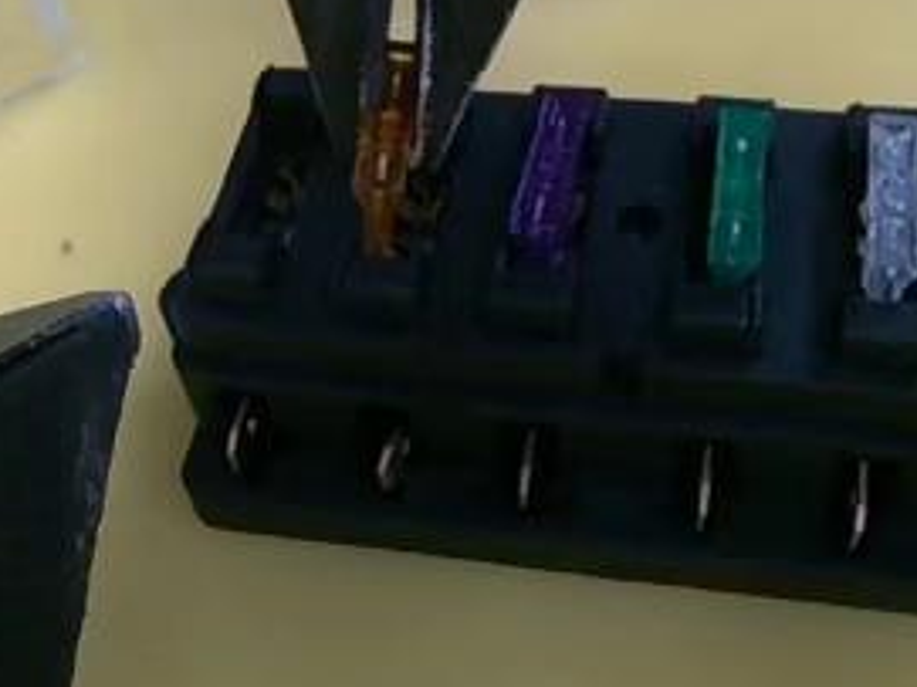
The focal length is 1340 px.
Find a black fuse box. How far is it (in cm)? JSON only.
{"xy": [617, 411], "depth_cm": 13.5}
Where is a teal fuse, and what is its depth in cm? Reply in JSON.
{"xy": [746, 123], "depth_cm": 14.3}
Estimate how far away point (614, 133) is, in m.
0.147
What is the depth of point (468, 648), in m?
0.143
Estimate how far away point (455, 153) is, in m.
0.147
